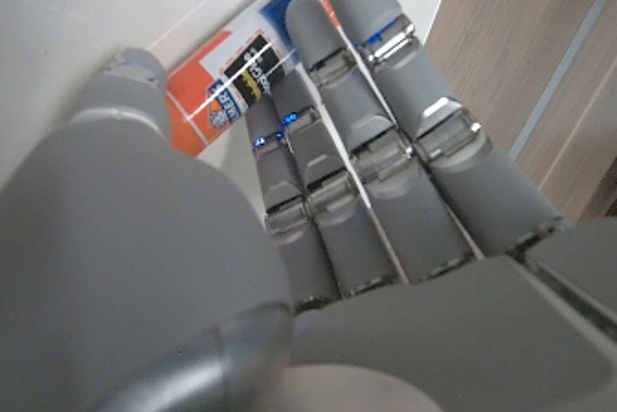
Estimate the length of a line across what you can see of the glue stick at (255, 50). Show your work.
True size ≈ 2.6 cm
Edges: (229, 20), (279, 77)
Size in the image = √((279 - 229)² + (77 - 20)²) = 76 px
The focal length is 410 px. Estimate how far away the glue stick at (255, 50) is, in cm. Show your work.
Distance = focal length × true size / size in the image = 410 × 2.6 / 76 = 14.0 cm
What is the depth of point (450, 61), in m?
0.240
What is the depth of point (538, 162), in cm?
35.5
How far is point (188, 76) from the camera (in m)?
0.138
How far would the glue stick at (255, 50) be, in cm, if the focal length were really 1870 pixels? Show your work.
Distance = focal length × true size / size in the image = 1870 × 2.6 / 76 = 64.0 cm
